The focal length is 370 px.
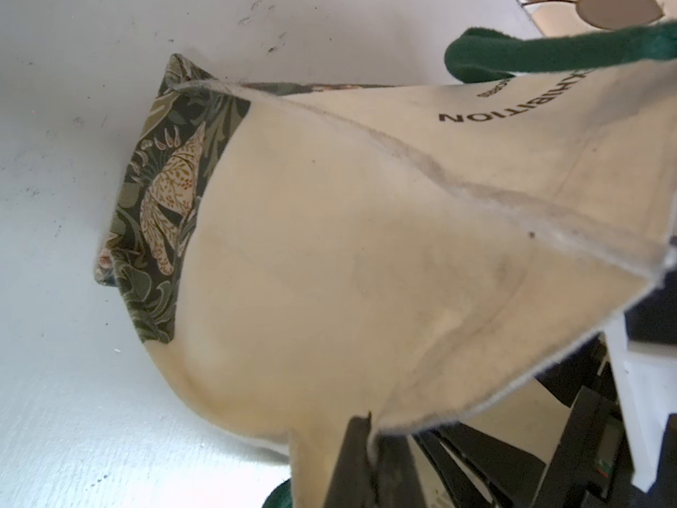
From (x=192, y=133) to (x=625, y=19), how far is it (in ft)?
1.931

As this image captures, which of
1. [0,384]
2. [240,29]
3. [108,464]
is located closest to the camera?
[0,384]

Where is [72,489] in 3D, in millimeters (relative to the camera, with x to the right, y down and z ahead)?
(-137, 114, 214)

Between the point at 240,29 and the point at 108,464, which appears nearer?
the point at 108,464

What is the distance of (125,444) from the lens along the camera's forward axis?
22.6cm

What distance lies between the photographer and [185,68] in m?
0.238

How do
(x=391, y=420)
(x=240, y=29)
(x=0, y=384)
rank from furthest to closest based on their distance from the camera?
(x=240, y=29), (x=0, y=384), (x=391, y=420)

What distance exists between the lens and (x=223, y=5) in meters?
0.252

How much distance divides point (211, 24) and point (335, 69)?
3.83 inches

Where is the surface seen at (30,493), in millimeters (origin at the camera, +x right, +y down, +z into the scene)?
(-151, 110, 206)

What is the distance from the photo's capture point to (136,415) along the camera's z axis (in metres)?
0.229

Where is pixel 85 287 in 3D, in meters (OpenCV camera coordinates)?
(-0.135, 0.016, 0.216)

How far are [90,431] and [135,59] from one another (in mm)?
199

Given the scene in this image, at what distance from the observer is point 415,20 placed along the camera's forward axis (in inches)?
13.79

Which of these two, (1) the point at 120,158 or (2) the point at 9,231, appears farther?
(1) the point at 120,158

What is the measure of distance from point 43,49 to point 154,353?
0.538 feet

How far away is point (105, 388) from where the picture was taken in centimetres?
22.1

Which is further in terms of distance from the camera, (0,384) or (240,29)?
(240,29)

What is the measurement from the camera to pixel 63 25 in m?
0.209

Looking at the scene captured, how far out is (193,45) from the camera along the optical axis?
24.3 cm

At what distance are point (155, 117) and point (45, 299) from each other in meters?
0.109

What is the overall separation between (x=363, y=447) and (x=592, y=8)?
624 mm

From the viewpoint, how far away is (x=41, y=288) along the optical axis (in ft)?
0.677
